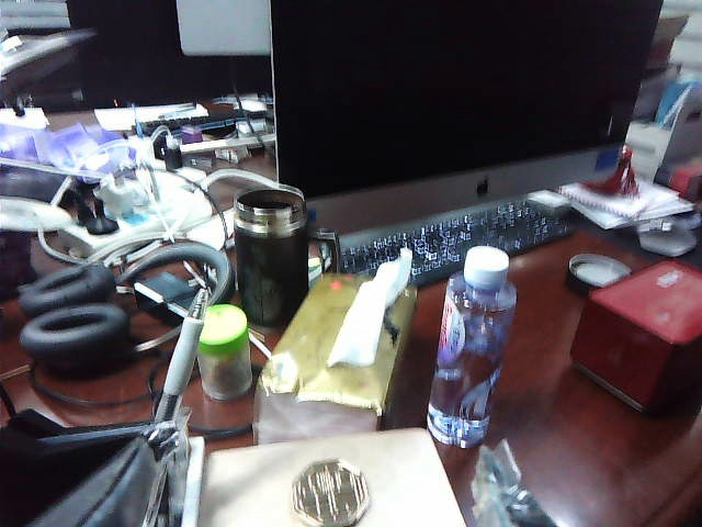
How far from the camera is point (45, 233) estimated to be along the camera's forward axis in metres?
0.760

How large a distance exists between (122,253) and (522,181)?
0.595 m

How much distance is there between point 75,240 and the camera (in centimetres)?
70.4

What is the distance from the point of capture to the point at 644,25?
2.469 ft

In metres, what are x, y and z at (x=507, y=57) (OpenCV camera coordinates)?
(0.194, -0.267, 0.653)

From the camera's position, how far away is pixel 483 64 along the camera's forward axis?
0.639m

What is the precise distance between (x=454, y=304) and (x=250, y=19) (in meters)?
0.822

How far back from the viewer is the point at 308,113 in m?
0.552

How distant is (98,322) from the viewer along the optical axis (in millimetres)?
511

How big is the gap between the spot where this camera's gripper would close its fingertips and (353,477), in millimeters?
211

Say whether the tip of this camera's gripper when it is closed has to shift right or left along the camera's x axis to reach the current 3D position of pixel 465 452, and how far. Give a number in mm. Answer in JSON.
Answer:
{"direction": "right", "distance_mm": 104}

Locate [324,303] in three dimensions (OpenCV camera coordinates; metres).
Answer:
(-0.032, 0.038, 0.472)

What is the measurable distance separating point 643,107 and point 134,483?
1.103 metres

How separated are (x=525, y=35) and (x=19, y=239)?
0.684 meters

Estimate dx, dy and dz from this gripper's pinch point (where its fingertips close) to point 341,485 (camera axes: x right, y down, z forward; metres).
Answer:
(0.000, 0.088, 0.187)

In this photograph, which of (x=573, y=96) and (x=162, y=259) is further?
(x=573, y=96)

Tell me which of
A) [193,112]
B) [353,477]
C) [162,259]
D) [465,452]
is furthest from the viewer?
[193,112]

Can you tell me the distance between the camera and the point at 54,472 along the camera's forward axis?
22.5cm

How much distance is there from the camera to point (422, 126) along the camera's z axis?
636 mm

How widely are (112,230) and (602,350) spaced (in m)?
0.637

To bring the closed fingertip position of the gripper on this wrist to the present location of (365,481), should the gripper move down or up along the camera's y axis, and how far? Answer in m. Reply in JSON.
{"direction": "down", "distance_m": 0.087}

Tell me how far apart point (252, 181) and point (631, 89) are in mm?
663

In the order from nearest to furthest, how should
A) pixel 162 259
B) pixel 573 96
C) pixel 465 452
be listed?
pixel 465 452 < pixel 162 259 < pixel 573 96

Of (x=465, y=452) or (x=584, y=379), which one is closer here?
(x=465, y=452)

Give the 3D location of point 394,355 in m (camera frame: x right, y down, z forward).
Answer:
(0.030, 0.078, 0.421)

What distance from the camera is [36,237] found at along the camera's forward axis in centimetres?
75.2

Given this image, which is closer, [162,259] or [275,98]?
[275,98]
